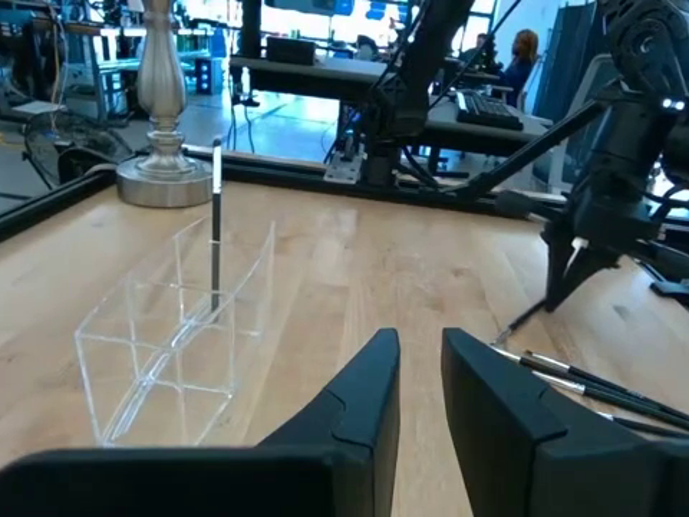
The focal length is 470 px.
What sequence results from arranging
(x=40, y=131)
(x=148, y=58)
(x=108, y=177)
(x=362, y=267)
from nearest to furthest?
(x=362, y=267)
(x=148, y=58)
(x=108, y=177)
(x=40, y=131)

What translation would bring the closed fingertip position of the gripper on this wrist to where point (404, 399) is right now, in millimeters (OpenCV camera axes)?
(26, 79, 217)

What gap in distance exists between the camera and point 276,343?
0.372m

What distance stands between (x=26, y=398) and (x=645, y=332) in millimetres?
512

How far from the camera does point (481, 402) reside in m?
0.075

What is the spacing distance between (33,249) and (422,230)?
440 mm

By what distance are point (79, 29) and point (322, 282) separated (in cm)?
417.0

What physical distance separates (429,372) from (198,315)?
197 millimetres

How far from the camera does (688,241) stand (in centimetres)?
66.4

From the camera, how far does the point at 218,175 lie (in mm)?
391

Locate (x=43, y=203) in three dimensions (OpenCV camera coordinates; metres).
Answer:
(-0.339, -0.062, 0.542)

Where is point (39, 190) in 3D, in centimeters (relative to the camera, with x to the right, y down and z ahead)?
(-181.7, -40.6, 287.1)

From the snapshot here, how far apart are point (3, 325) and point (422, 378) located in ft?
1.047

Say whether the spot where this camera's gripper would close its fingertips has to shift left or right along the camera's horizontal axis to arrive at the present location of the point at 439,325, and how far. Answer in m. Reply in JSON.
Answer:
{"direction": "right", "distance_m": 0.070}

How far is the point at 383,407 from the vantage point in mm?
67

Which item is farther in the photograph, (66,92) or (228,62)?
(66,92)

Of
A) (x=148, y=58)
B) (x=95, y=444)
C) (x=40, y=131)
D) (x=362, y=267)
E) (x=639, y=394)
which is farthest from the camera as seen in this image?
(x=40, y=131)

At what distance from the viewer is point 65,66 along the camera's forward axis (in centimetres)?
378.6

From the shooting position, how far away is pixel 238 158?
0.782 m

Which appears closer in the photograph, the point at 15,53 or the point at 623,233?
the point at 623,233

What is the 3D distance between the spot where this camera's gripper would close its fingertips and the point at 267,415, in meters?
0.221

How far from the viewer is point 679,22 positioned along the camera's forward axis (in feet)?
1.185

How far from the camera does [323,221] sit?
617mm

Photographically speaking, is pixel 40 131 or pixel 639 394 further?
pixel 40 131

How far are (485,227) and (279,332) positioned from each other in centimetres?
38.5

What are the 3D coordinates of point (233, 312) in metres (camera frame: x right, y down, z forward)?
(-0.095, 0.046, 0.404)

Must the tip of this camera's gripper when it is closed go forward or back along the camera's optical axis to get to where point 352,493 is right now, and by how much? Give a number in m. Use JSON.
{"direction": "back", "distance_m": 0.070}
